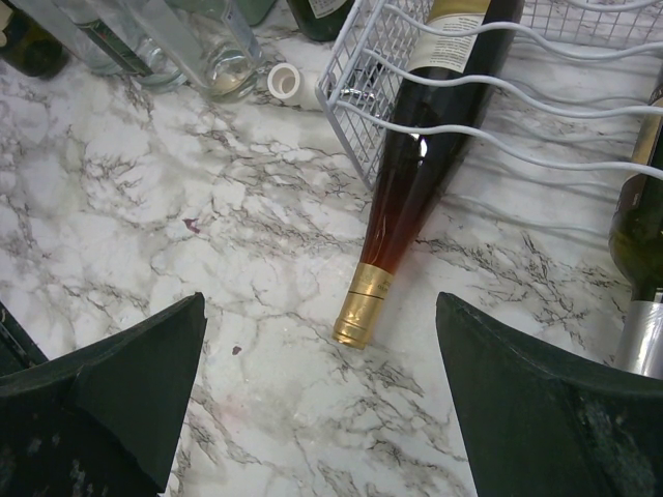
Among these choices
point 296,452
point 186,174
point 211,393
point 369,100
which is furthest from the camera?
point 186,174

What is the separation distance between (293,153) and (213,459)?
298mm

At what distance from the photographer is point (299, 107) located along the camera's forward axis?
43.9cm

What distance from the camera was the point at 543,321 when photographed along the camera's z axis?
30.8 cm

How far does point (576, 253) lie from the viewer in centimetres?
31.5

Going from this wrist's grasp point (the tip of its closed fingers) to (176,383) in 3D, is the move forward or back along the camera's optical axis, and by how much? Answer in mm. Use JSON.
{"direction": "back", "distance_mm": 27}

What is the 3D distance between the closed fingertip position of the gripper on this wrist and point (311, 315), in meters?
0.218

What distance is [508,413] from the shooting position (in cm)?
8.8

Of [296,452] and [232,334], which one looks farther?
[232,334]

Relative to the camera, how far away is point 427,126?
30.6 cm

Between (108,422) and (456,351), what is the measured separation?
94mm

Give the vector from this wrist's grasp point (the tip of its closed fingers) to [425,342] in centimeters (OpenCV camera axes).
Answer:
(7.9, 5.4, 17.9)

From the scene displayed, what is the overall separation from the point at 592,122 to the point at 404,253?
0.201m

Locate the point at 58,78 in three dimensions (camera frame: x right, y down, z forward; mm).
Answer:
(-404, -254, 586)

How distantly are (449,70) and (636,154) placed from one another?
14.2 cm

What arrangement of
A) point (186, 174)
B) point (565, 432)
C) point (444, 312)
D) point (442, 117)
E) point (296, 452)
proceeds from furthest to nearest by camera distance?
1. point (186, 174)
2. point (296, 452)
3. point (442, 117)
4. point (444, 312)
5. point (565, 432)

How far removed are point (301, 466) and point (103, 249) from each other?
0.325 m

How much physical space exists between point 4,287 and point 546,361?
0.604m

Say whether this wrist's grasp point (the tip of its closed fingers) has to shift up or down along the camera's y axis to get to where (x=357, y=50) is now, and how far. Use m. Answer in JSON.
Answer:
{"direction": "up", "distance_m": 0.155}

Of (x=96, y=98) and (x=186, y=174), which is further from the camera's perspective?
(x=96, y=98)

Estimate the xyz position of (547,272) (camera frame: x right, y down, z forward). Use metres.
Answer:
(0.167, 0.017, 0.317)

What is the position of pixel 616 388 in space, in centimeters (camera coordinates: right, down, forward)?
(4.4, 2.1, 6.2)

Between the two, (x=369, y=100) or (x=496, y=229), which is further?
(x=369, y=100)

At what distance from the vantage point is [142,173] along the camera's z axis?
477 millimetres

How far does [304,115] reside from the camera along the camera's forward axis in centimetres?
43.4

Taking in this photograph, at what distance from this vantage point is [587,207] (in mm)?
322

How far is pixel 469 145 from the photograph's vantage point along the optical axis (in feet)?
1.055
